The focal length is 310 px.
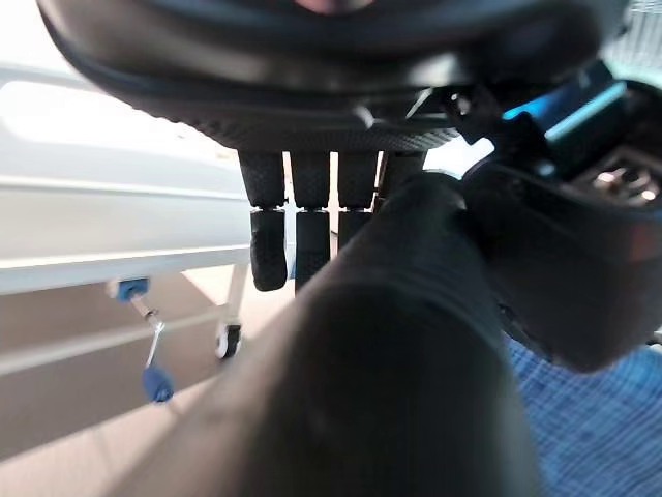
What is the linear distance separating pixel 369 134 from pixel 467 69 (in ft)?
0.085

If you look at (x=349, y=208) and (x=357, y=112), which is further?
(x=349, y=208)

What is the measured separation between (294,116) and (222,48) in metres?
0.017

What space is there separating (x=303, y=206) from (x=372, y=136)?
6.1 cm

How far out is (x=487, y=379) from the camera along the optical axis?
49 millimetres

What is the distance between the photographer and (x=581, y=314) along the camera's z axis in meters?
0.062

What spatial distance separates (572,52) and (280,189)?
102mm

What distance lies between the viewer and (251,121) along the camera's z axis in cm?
6.6

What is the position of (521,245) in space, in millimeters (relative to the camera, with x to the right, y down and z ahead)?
(37, -3, 65)

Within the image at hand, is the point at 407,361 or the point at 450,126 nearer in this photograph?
the point at 407,361

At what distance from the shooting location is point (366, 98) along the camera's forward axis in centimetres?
6.0

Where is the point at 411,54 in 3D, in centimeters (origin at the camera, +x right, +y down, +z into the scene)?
(1.1, -3.3, 5.1)

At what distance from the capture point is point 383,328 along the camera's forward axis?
51mm

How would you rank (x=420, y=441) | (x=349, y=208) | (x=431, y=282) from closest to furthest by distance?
(x=420, y=441) < (x=431, y=282) < (x=349, y=208)

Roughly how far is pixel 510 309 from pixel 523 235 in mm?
20

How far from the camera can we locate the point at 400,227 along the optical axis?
0.204 ft

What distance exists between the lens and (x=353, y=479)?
3.6cm

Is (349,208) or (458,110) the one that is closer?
(458,110)

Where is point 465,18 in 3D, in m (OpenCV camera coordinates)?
(0.018, -0.036, 0.047)

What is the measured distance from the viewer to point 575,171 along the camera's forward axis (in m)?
0.058

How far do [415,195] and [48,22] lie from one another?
72mm

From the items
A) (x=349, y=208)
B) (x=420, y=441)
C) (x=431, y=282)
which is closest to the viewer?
(x=420, y=441)

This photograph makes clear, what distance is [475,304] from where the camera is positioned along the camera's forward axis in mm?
60
